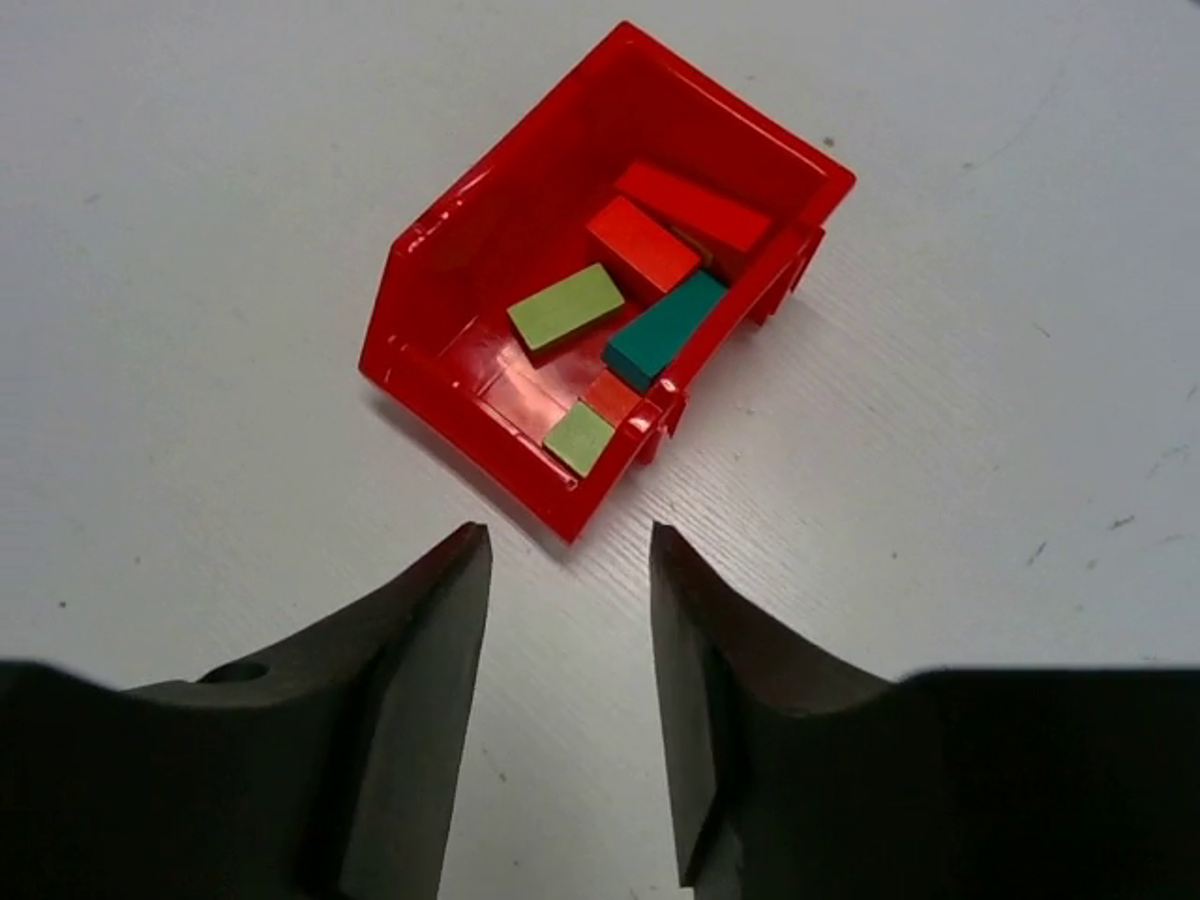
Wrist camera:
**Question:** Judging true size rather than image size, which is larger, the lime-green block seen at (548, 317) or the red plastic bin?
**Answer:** The red plastic bin, by longest dimension.

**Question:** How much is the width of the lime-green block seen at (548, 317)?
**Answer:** Somewhere near 2.4 cm.

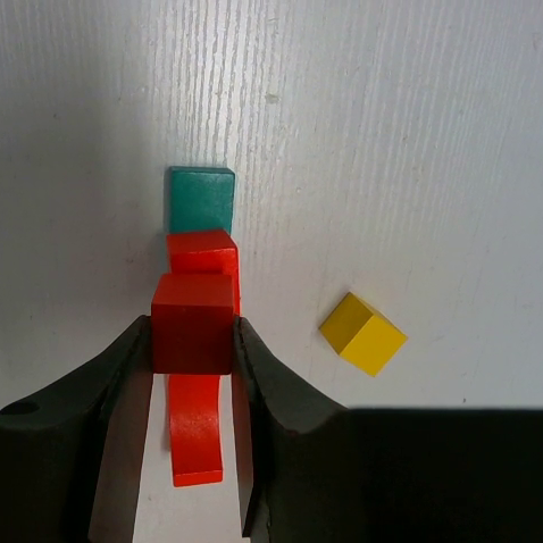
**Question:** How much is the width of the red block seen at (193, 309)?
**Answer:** Somewhere near 2.5 cm.

